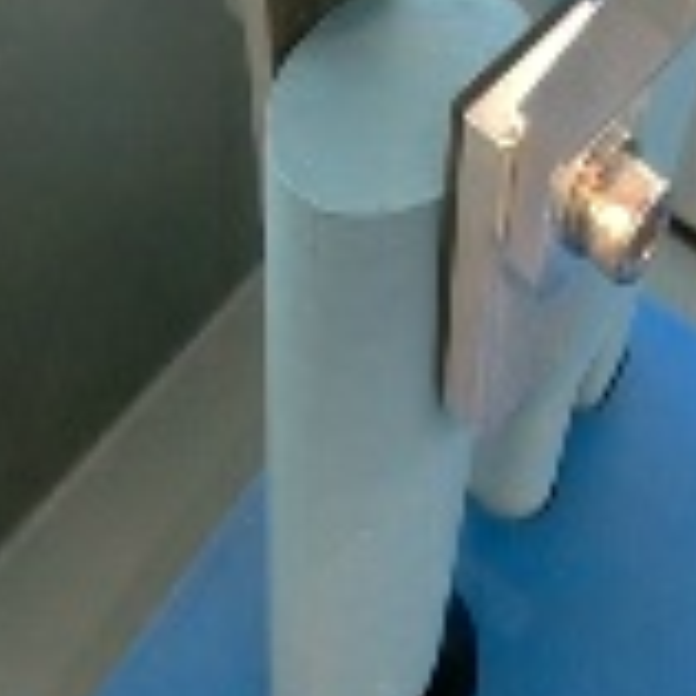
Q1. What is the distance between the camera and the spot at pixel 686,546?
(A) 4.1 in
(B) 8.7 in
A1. (B)

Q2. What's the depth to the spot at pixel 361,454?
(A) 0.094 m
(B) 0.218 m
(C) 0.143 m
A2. (C)

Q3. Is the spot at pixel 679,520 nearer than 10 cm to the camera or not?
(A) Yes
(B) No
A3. (B)

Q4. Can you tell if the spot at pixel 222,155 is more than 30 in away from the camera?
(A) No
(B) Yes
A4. (A)

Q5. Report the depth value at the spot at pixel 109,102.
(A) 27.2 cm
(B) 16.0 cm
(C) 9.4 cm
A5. (A)

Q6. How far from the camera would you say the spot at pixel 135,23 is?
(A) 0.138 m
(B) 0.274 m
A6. (B)

